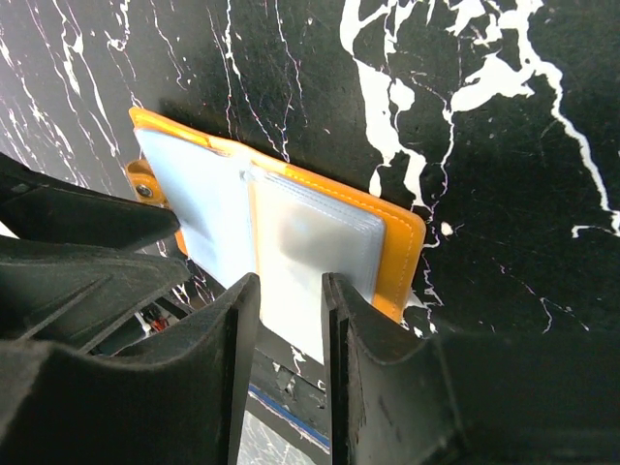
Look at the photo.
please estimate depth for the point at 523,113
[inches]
3.5
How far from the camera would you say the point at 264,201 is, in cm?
15.5
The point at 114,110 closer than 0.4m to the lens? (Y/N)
Y
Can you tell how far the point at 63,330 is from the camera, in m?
0.174
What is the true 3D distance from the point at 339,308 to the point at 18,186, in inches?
7.3
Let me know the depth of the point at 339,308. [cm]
10.3
